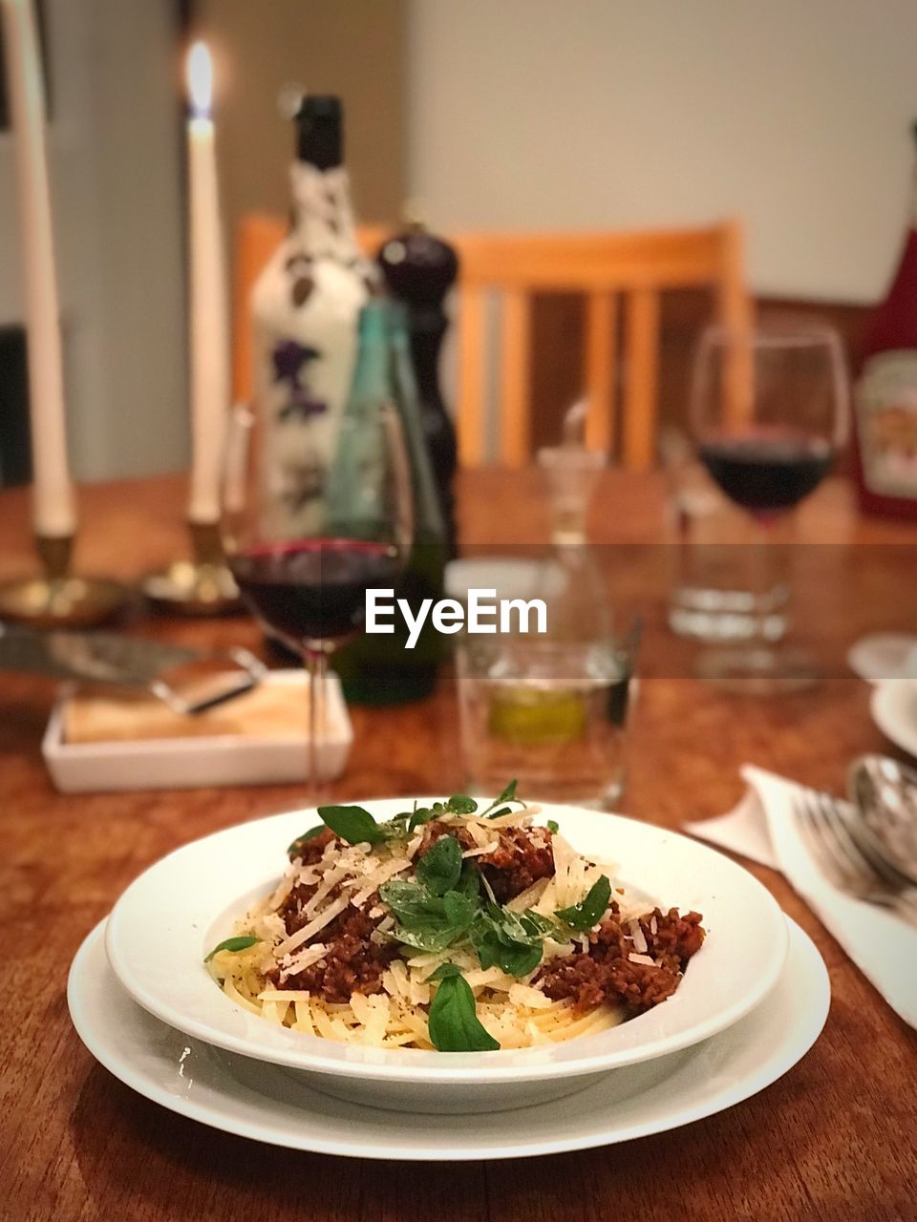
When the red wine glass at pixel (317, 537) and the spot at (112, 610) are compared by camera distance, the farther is the spot at (112, 610).
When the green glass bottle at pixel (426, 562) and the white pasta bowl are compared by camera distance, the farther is the green glass bottle.
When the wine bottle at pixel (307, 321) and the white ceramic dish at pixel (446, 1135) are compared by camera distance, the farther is the wine bottle.
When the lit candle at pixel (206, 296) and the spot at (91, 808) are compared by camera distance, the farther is the lit candle at pixel (206, 296).
